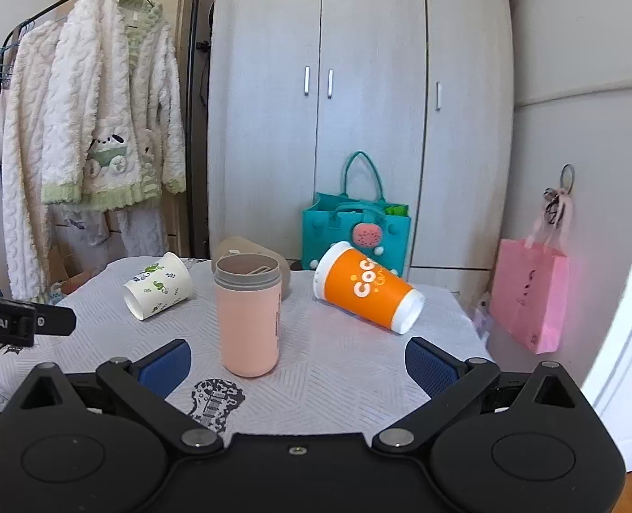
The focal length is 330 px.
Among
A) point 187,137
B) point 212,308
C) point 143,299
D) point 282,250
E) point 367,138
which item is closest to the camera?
point 143,299

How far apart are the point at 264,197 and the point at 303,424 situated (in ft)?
2.924

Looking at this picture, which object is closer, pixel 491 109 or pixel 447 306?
pixel 447 306

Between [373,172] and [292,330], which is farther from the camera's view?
[373,172]

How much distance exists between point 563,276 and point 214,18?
1286 mm

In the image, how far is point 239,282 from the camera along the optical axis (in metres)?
0.277

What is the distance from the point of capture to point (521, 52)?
887mm

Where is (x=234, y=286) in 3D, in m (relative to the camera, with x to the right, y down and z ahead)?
(-0.069, 0.025, 0.277)

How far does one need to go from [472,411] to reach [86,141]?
2.823ft

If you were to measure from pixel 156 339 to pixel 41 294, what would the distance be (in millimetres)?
788

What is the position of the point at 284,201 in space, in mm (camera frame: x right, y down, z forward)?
(-103, -182, 1079)

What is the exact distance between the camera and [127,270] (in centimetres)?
52.6

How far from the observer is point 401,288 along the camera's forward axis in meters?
0.409

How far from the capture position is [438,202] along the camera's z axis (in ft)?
3.573

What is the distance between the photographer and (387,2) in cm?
85.7

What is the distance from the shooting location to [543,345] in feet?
2.324

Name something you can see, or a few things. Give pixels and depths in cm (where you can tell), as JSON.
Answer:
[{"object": "teal bag", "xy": [356, 229], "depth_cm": 88.1}, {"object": "pink bag", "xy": [529, 296], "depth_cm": 80.1}, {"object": "pink cup", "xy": [249, 314], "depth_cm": 28.6}, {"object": "orange cup", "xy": [367, 292], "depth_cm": 41.8}, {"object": "tan cup", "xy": [253, 249]}, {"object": "table", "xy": [347, 359], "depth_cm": 35.9}]

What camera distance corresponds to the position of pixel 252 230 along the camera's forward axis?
3.629 feet
